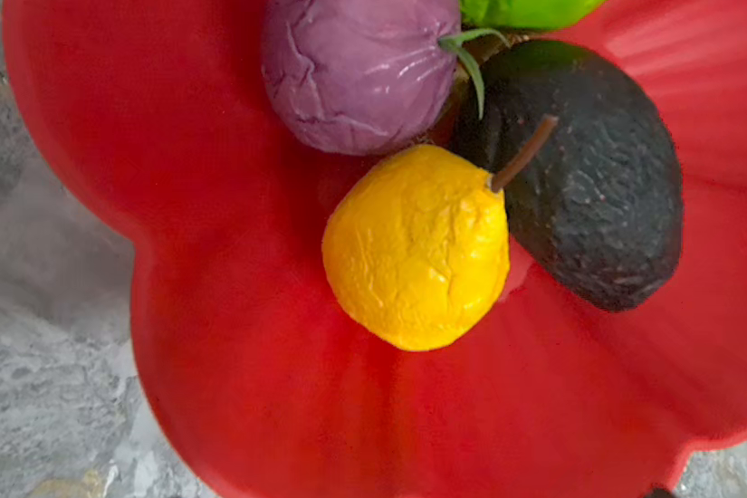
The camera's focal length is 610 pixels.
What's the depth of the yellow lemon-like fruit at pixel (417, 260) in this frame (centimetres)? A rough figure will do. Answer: 15 centimetres.
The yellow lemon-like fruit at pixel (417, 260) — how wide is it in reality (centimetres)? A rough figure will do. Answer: 5 centimetres.
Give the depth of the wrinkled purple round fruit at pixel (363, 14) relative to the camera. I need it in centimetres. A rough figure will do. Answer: 15 centimetres.
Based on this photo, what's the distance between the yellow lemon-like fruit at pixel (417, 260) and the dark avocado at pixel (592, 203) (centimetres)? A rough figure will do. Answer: 5 centimetres.
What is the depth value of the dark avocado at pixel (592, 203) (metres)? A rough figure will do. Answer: 0.17 metres.
